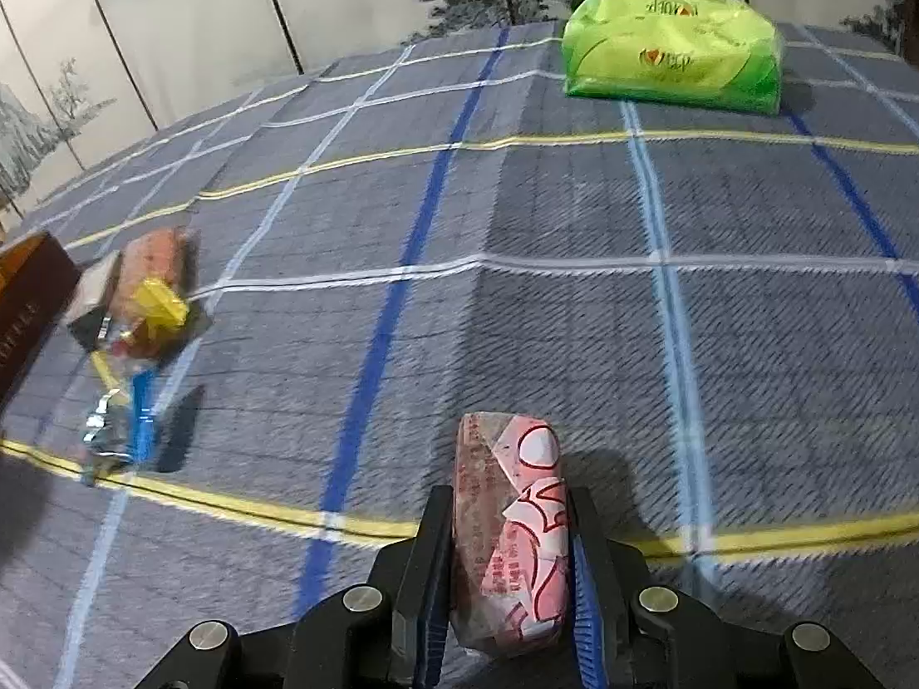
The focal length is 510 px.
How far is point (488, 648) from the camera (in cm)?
8.7
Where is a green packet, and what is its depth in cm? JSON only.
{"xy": [655, 43], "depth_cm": 24.6}
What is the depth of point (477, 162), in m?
0.257
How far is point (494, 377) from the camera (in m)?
0.163
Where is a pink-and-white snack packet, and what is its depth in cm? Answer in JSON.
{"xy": [512, 527], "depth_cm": 9.5}
